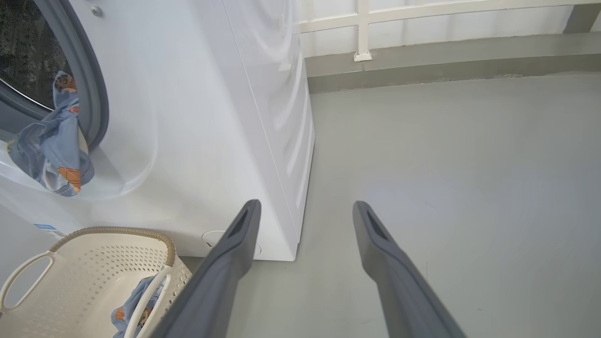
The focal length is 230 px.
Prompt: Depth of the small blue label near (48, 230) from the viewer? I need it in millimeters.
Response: 483 millimeters.

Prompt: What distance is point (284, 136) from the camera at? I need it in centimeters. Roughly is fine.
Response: 38 centimeters.

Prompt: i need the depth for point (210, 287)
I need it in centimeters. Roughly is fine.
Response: 6 centimeters.

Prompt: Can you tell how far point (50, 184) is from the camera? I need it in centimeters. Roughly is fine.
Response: 28 centimeters.

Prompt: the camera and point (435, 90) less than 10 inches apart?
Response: No.

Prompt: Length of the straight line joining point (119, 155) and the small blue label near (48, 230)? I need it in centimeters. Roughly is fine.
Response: 38 centimeters.

